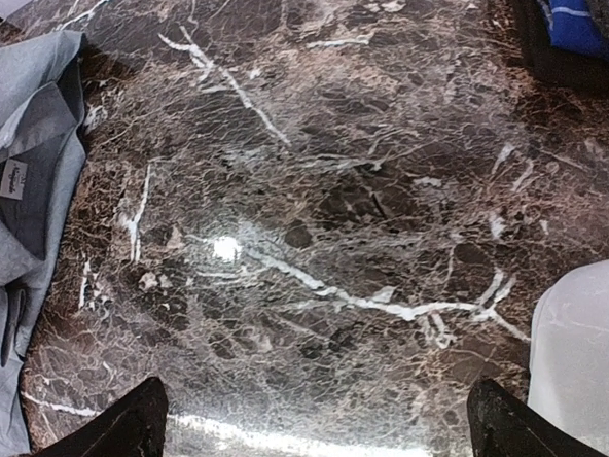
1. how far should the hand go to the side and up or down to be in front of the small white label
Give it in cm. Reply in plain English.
23.2 cm to the left and 3.2 cm up to line up with the small white label.
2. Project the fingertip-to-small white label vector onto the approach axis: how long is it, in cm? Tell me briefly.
Close to 13.0 cm.
